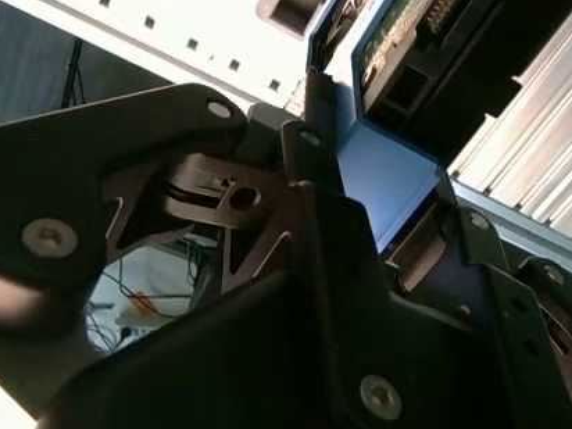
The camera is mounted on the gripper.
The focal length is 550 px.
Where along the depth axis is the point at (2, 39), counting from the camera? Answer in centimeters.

130.3

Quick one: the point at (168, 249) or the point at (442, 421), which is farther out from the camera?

point at (168, 249)

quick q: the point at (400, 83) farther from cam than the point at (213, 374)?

Yes.

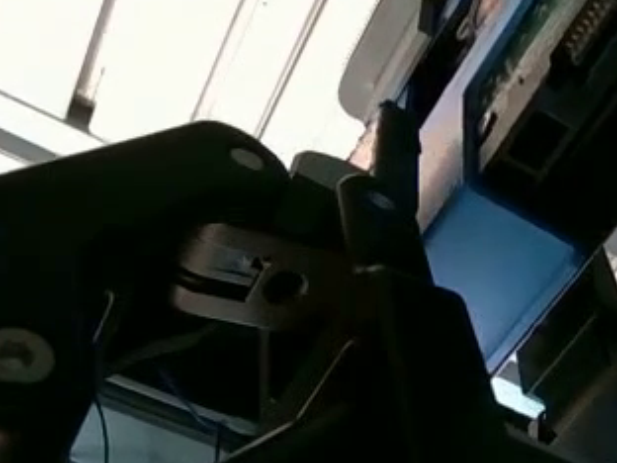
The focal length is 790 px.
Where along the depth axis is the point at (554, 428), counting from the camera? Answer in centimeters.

11.5

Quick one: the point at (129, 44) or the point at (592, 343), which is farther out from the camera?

point at (129, 44)

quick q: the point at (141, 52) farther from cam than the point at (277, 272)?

Yes.

